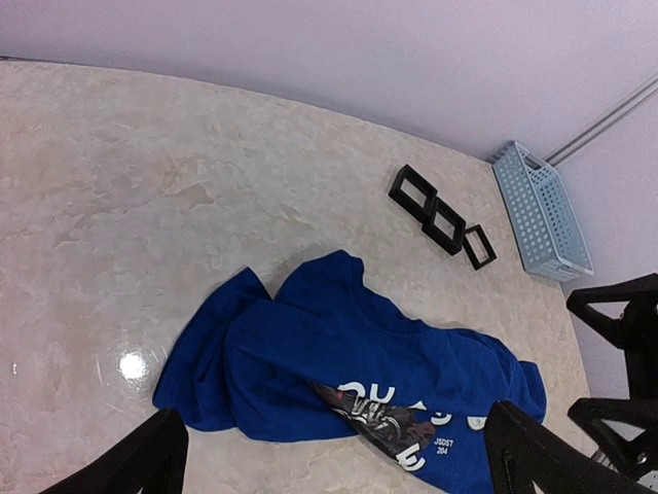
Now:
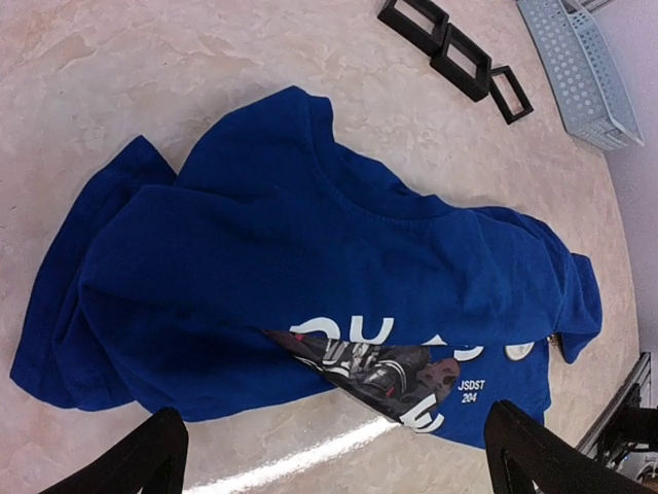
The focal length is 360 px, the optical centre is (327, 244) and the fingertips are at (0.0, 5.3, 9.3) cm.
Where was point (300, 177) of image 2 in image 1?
[344, 305]
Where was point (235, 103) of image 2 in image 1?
[302, 254]
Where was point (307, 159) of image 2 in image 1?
[347, 294]
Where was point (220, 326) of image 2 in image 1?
[292, 387]
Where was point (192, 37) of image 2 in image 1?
[276, 204]
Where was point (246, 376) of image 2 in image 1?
[306, 416]
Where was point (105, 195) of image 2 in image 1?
[228, 299]
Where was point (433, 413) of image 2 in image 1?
[417, 456]
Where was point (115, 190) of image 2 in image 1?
[234, 298]
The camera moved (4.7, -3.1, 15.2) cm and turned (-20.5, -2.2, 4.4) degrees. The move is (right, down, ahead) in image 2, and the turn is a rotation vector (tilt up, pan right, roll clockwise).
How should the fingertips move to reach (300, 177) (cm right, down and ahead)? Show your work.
In image 1: (344, 305)
Lens distortion: small
With the camera's turn undone = (344, 305) rotated by (20.5, 2.2, -4.4) degrees = (358, 173)
Shift in x = 358 - 300 = 58 px
Pixels from centre = 358 - 327 = 31 px
Depth = (focal length * move right - pixels from centre * move ahead) / shift = (360 * 4.7 - 31 * 15.2) / 58 = (1692 - 471.2) / 58 = 1220.8 / 58 = 21.0 cm
Right of the camera = (x - centre x) * depth / focal length = (300 - 327) * 21.0 / 360 = -1.6 cm
Down from the camera = (y - centre y) * depth / focal length = (177 - 244) * 21.0 / 360 = -3.9 cm
From the fingertips = (right, down, depth) - fingertips = (-1.6, -3.9, 21.0) - (0.0, 5.3, 9.3) = (-1.6, -9.2, 11.7) cm
Between the fingers? no
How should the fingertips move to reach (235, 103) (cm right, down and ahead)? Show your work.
In image 1: (302, 254)
Lens distortion: too large to triangulate
Depth by eye: about 23.3 cm
Right of the camera: about -6.4 cm
Down from the camera: about -9.8 cm
From the fingertips = (right, down, depth) - fingertips = (-6.4, -9.8, 23.3) - (0.0, 5.3, 9.3) = (-6.4, -15.1, 14.0) cm
Between the fingers? no
